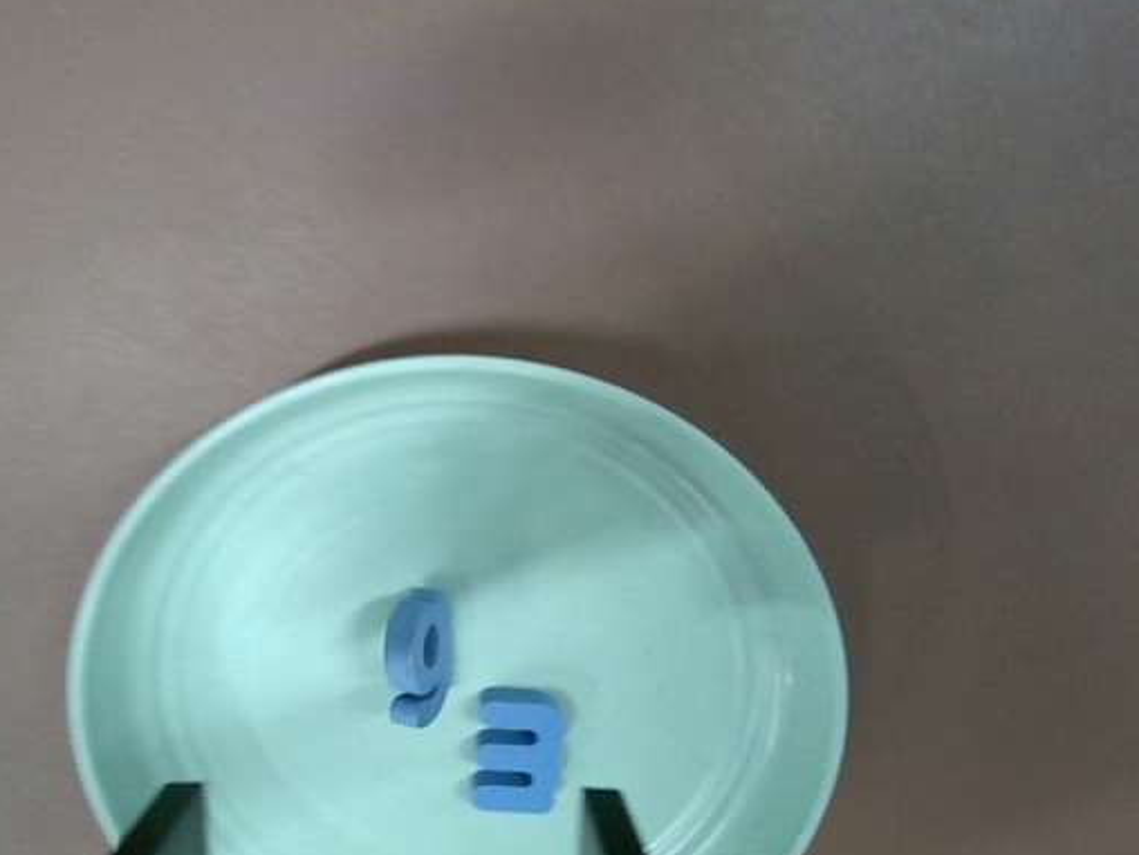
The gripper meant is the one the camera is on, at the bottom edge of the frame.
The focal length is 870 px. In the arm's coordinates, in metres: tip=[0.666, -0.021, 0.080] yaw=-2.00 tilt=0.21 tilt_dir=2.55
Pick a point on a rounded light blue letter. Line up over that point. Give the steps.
Rounded light blue letter: at (420, 656)
Going straight down, the gripper lands at: (415, 694)
Offset right in the image ≈ 0.001 m
Offset up in the image ≈ 0.009 m
Image right, in the arm's axes = (cos(yaw), sin(yaw)) = (cos(-2.00), sin(-2.00)) = (-0.416, -0.909)
Image up, in the arm's axes = (-sin(yaw), cos(yaw)) = (0.909, -0.416)
Move = offset right × image right + offset up × image up = 0.001 × (-0.416, -0.909) + 0.009 × (0.909, -0.416) = (0.008, -0.005) m
New position = tip + move = (0.666, -0.021) + (0.008, -0.005) = (0.674, -0.026) m
Distance to move = √(0.008² + (-0.005)²) = 0.009 m
Lined up before moving (within 0.02 m)? 0.009 < 0.02, so yes
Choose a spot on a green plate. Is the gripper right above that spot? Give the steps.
Green plate: at (218, 622)
Going straight down, the gripper lands at: (415, 694)
Offset right in the image ≈ -0.055 m
Offset up in the image ≈ 0.011 m
Image right, in the arm's axes = (cos(yaw), sin(yaw)) = (cos(-2.00), sin(-2.00)) = (-0.416, -0.909)
Image up, in the arm's axes = (-sin(yaw), cos(yaw)) = (0.909, -0.416)
Move = offset right × image right + offset up × image up = -0.055 × (-0.416, -0.909) + 0.011 × (0.909, -0.416) = (0.033, 0.045) m
New position = tip + move = (0.666, -0.021) + (0.033, 0.045) = (0.699, 0.024) m
Distance to move = √(0.033² + 0.045²) = 0.056 m
Lined up (within 0.02 m)? 0.056 ≥ 0.02, so no
